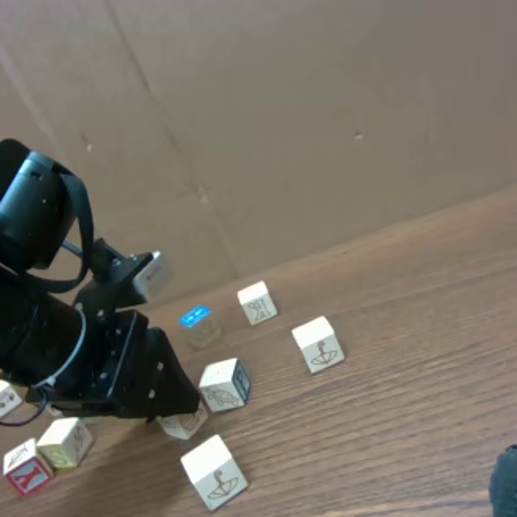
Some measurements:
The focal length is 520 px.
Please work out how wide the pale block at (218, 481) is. About 2.9 cm
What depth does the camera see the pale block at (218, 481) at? About 33.3 cm
